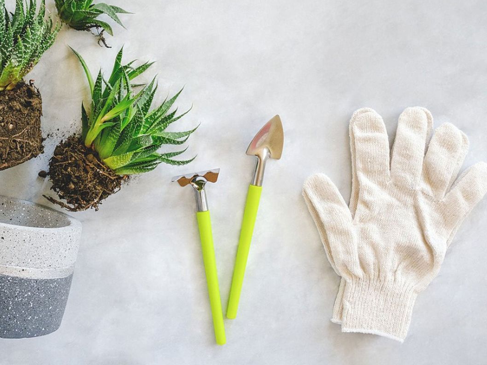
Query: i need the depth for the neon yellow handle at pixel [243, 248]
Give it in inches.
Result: Depth: 31.3 in.
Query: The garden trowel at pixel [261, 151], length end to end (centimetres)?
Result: Approximately 20.8 cm.
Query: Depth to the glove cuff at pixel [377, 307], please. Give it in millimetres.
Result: 812 mm from the camera.
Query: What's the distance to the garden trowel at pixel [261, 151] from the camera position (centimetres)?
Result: Somewhere near 79.1 cm.
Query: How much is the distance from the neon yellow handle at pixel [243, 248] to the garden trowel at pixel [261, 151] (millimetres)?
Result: Just about 100 mm.
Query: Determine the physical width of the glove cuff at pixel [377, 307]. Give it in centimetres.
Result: roughly 7.1 cm
